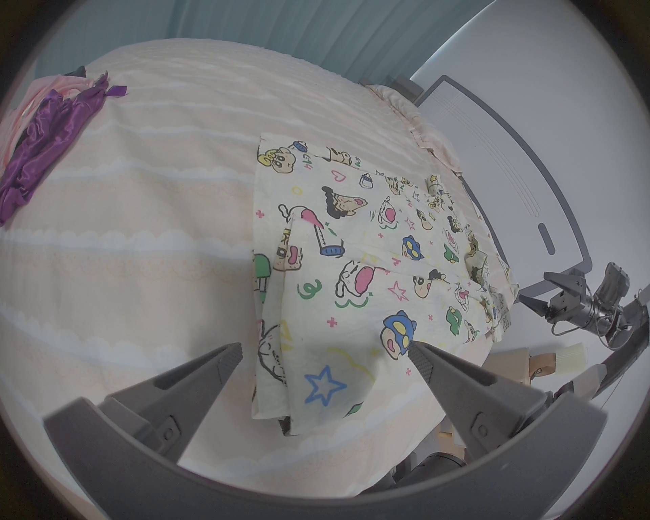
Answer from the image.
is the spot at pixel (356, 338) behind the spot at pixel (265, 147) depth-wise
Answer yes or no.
No.
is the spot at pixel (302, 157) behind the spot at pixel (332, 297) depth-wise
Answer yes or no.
Yes.
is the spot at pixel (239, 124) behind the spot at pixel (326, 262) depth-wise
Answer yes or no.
Yes.
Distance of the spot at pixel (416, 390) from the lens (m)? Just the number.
0.145
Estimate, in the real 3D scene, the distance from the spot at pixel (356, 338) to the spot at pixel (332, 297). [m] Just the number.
0.036
